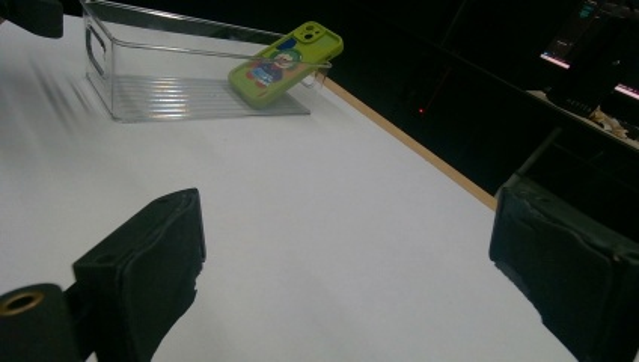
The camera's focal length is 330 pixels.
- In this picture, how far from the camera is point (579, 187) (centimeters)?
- The camera is 148.4 cm from point (579, 187).
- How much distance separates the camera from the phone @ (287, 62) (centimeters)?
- 38.2 cm or so.
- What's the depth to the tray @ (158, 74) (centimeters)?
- 29.7 cm.
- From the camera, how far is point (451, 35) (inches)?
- Approximately 64.3 in.
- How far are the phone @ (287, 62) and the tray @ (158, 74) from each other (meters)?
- It comes to 0.144 m.
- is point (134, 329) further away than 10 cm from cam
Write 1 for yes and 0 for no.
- 0
